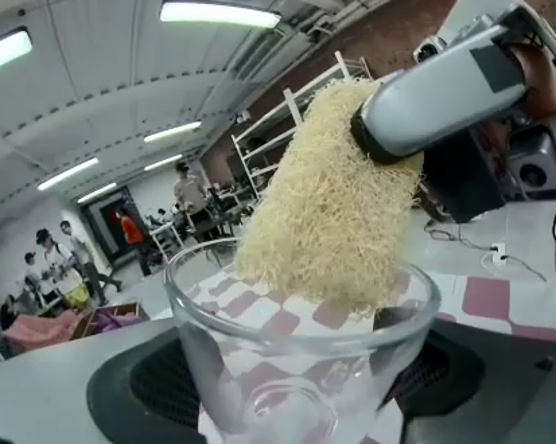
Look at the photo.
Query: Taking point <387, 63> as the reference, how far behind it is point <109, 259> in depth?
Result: 3.77 meters
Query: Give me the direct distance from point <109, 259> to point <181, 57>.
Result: 6.51 meters
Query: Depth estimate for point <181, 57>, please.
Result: 2.19 meters
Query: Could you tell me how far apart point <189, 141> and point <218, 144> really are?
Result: 1.06 meters
